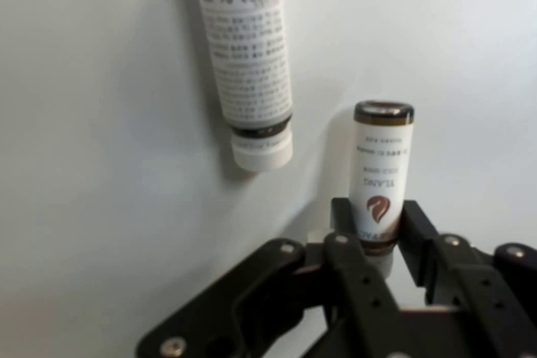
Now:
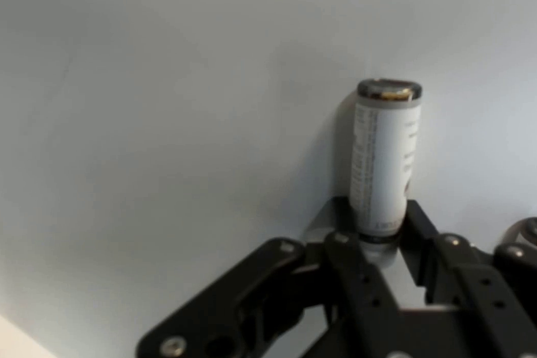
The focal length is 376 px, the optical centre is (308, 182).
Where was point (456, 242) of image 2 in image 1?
on the gripper
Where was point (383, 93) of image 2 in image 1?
moved
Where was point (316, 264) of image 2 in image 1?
on the gripper
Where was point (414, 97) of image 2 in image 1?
moved
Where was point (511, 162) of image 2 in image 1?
[367, 30]
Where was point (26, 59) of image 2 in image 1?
out of view
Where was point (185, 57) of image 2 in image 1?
out of view
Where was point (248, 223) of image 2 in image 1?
[34, 170]
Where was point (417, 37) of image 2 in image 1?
out of view
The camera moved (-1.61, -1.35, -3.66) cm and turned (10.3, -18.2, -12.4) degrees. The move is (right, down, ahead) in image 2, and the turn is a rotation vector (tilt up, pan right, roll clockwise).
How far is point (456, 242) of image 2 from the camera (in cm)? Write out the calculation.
Same point in image 1: it moves with the camera, so can't triangulate
Depth ≈ 12.7 cm
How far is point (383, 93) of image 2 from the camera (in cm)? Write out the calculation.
Same point in image 1: it moved, so can't triangulate
Depth ≈ 13.3 cm
